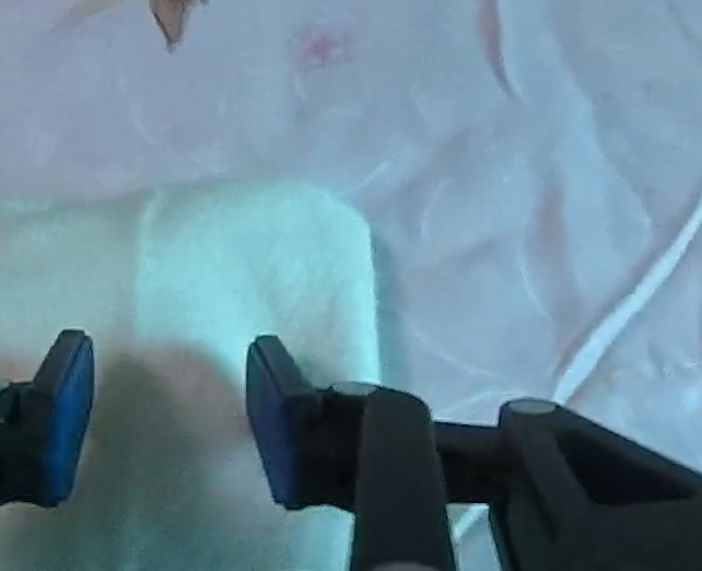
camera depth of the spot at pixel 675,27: 12.4 in
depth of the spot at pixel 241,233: 7.8 in
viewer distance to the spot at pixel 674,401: 8.0 in
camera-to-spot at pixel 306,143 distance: 10.5 in
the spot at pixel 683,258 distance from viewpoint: 9.3 in
